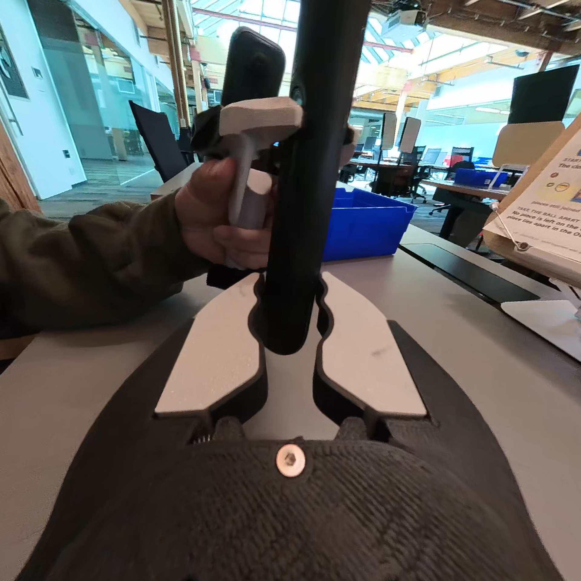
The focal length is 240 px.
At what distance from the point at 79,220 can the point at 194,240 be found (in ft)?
0.350

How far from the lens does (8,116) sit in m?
2.943

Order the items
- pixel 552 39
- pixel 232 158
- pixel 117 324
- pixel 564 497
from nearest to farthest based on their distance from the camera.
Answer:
pixel 232 158 < pixel 564 497 < pixel 117 324 < pixel 552 39

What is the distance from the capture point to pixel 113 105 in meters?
4.416

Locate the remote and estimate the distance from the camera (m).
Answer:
(301, 204), 0.104 m

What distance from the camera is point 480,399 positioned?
0.224 m

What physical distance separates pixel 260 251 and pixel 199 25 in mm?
7037

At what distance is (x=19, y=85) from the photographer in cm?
311.6

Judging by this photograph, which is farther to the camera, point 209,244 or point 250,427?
point 209,244

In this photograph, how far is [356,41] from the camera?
0.282ft

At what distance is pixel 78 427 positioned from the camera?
0.178m

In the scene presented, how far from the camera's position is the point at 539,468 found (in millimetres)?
176

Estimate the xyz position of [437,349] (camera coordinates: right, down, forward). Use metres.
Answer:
(0.167, 0.068, 0.277)

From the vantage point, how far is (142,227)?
24.3cm

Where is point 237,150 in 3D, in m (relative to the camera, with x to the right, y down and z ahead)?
(-0.028, -0.074, 0.129)

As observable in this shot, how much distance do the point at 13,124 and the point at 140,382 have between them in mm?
4936

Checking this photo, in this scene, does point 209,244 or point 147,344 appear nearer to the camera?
point 209,244

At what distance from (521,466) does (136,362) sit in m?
0.324
